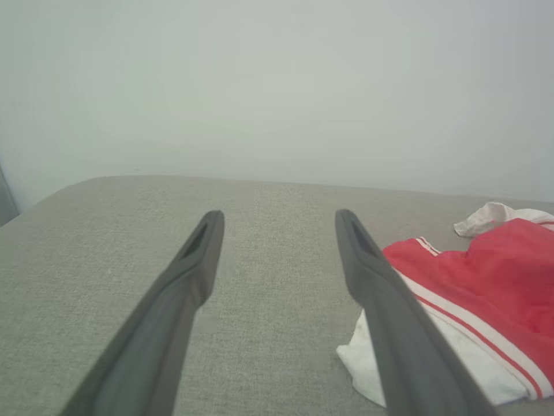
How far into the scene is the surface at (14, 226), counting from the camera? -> 0.363 meters
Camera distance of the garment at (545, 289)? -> 0.241 meters
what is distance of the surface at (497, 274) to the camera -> 0.254 meters
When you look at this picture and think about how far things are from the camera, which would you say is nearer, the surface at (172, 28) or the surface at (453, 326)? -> the surface at (453, 326)
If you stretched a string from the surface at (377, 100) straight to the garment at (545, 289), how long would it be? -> 0.459 meters
